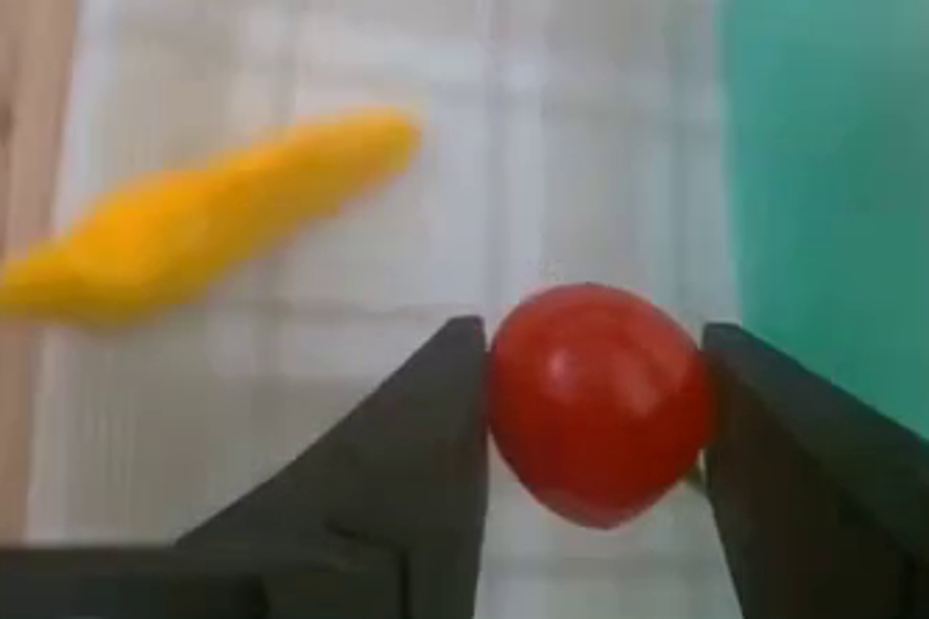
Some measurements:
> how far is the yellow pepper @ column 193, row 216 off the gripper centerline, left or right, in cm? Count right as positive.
-5.3
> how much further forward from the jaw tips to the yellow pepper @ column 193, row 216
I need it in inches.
0.6
